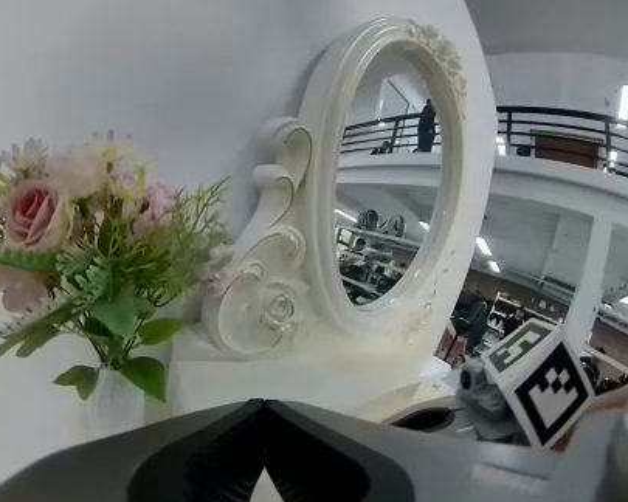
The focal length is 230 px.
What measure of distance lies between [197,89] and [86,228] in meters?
0.226

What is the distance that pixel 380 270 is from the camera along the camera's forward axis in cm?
408.5

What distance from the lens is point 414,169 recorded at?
365.7cm

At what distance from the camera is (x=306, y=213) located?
0.309m

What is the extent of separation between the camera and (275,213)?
0.291 m

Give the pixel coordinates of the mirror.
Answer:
(391, 178)

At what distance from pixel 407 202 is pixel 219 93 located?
179.90 inches

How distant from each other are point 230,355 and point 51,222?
27.3 cm

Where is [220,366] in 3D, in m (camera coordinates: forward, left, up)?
(0.271, 0.121, -0.155)

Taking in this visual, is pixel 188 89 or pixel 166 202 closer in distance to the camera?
pixel 166 202

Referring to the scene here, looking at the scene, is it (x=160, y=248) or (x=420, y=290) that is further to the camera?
(x=420, y=290)

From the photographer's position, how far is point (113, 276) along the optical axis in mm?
109

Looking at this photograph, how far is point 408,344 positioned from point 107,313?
721 mm

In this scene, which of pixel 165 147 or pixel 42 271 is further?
pixel 165 147

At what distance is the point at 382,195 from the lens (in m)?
4.446

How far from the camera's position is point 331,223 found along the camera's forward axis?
1.090ft

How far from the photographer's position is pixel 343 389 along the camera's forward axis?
1.089 feet

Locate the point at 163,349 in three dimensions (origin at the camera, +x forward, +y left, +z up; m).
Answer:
(0.233, 0.184, -0.120)
